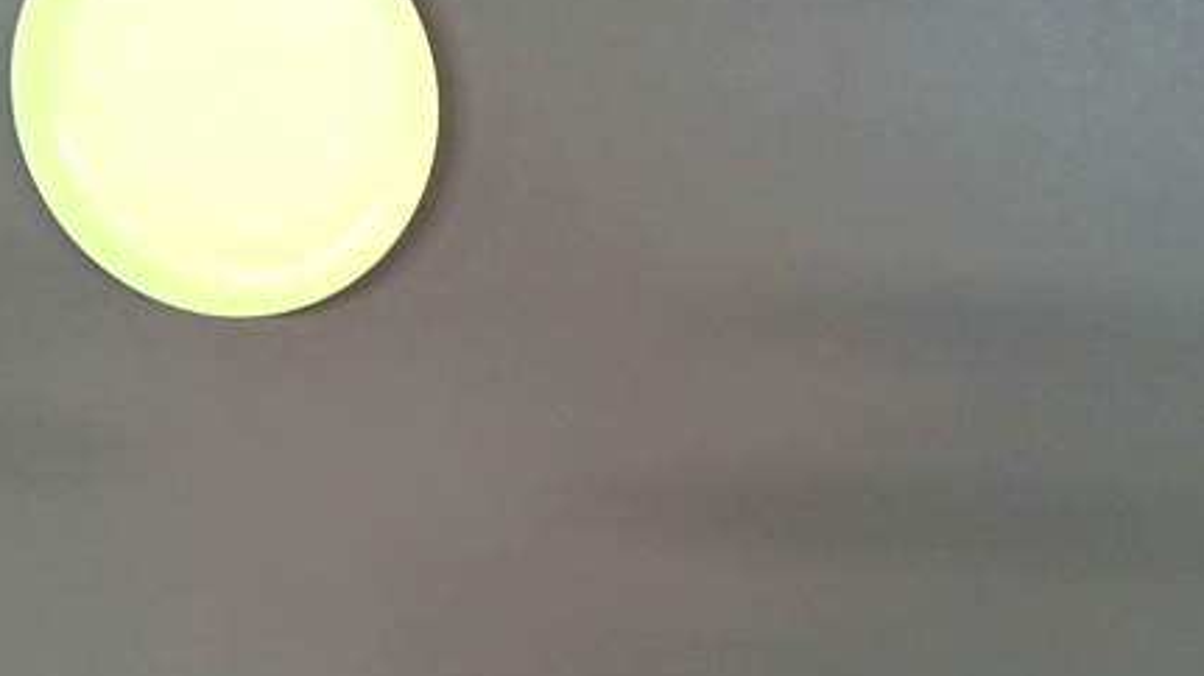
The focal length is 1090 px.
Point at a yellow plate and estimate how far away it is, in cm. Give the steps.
Location: (222, 51)
Opposite edges: (12, 94), (437, 94)
Apparent size = 437 − 12 = 425 px
Real size ≈ 18.6 cm
Distance from the camera = focal length × real size ÷ apparent size = 1090 × 18.6 ÷ 425 = 47.7 cm
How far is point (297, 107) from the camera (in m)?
0.48
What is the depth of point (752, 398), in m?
0.52
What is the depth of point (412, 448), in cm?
53.7
